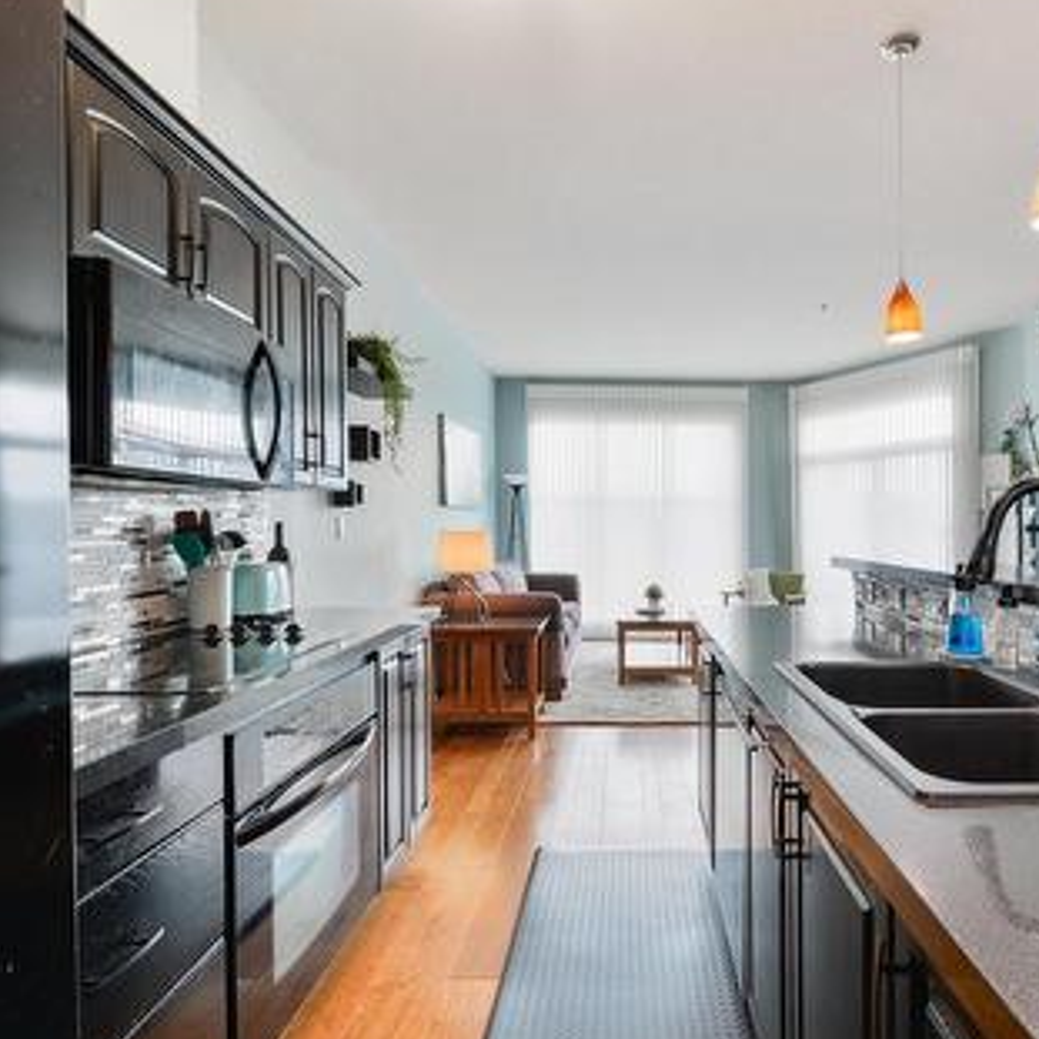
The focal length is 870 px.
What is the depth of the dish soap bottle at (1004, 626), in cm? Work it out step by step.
Edge pixels: (1006, 584), (1004, 667)
True span ≈ 18.7 cm
Apparent span = sqrt((1006 - 1004)^2 + (667 - 584)^2) = 83 px
Distance = focal length * true span / apparent span = 870 * 18.7 / 83 = 196.0 cm
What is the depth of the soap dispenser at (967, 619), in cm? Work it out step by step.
Edge pixels: (964, 567), (963, 660)
True span ≈ 20.9 cm
Apparent span = sqrt((964 - 963)^2 + (660 - 567)^2) = 93 px
Distance = focal length * true span / apparent span = 870 * 20.9 / 93 = 195.5 cm
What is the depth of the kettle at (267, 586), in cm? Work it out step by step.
Edge pixels: (232, 589), (293, 589)
True span ≈ 17.5 cm
Apparent span = 293 - 232 = 61 px
Distance = focal length * true span / apparent span = 870 * 17.5 / 61 = 249.6 cm
